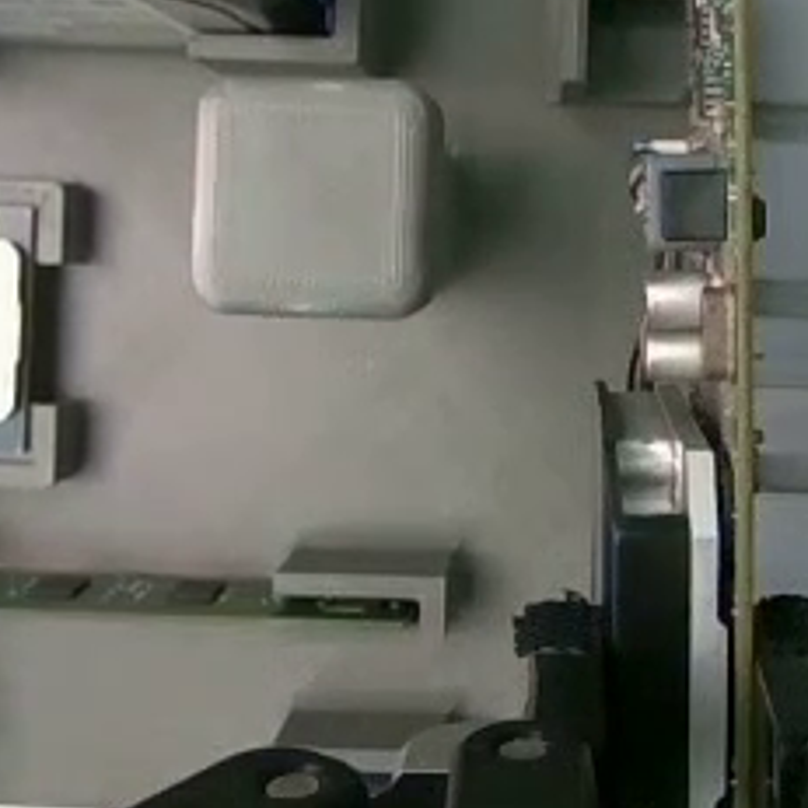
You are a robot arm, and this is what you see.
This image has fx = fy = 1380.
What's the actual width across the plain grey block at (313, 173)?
Maybe 28 mm.
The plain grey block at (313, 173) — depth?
164 mm.
